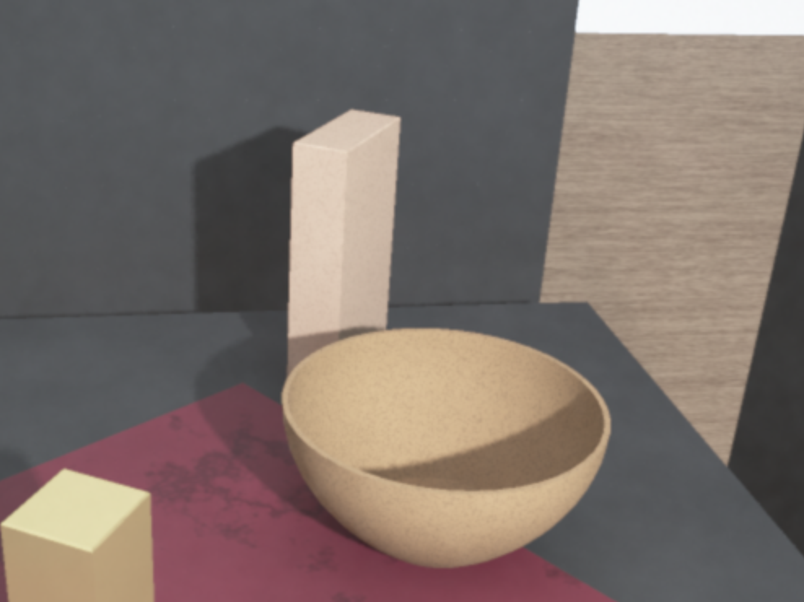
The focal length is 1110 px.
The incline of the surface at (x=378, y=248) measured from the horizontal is 90 deg.
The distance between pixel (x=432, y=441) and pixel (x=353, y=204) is 6 inches.
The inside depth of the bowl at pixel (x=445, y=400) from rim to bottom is 3 inches.
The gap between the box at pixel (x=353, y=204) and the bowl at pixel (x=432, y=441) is 2 inches.
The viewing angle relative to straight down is 65 deg.
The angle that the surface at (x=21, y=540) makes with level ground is 90 deg.
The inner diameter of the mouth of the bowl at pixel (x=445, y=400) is 6 inches.
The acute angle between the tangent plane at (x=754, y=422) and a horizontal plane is 90 deg.
